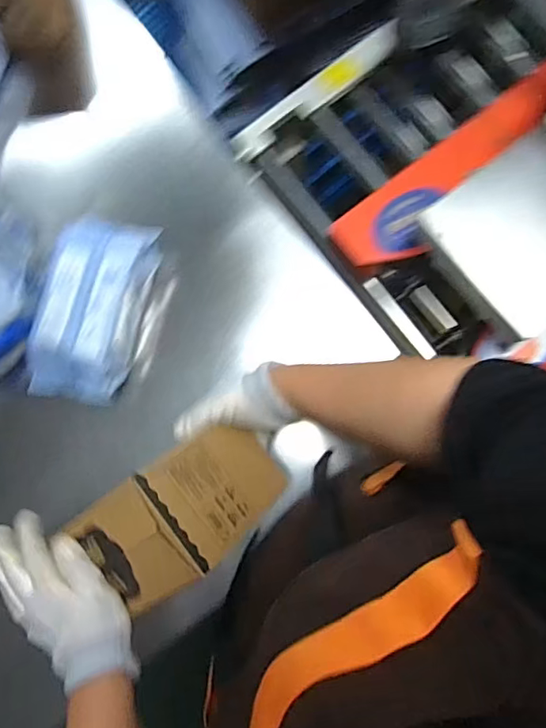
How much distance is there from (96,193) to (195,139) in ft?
0.505

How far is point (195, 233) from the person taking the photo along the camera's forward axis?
2.361ft

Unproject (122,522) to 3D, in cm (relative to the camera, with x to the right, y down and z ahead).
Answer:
(-12.5, 13.2, 44.7)

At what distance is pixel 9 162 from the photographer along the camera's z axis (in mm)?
788

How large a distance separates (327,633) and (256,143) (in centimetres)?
63.6

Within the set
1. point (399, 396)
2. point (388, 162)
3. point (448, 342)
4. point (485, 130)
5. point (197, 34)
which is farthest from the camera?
point (197, 34)

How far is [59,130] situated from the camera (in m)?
0.830

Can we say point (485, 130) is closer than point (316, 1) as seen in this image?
Yes

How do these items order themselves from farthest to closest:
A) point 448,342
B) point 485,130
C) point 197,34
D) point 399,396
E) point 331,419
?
point 197,34, point 448,342, point 485,130, point 331,419, point 399,396

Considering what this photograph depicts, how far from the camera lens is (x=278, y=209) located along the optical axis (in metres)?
0.709

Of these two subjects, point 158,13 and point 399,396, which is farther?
point 158,13

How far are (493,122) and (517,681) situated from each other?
0.583m

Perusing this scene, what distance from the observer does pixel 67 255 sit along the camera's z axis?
63.7 cm

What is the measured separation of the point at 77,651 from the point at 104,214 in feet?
1.697

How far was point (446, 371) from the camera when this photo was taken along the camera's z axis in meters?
0.393

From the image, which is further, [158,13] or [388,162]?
[158,13]

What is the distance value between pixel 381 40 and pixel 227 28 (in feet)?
0.808

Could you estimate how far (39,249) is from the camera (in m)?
0.717

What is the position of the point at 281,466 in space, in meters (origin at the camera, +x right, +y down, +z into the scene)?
(0.010, 0.125, 0.656)

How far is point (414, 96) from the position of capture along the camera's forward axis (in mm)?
733

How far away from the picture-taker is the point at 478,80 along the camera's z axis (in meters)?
0.746

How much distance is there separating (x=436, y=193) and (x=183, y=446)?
1.302ft

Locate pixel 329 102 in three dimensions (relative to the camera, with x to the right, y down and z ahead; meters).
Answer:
(0.078, -0.358, 0.737)
